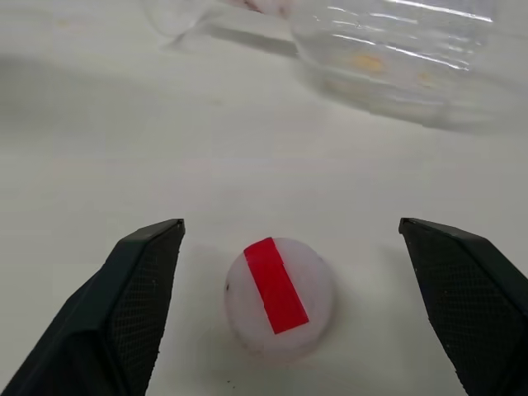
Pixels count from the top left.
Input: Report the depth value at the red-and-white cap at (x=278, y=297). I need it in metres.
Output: 0.096 metres, roughly.
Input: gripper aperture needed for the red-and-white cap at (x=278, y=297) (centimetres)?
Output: Maybe 3.3 centimetres.
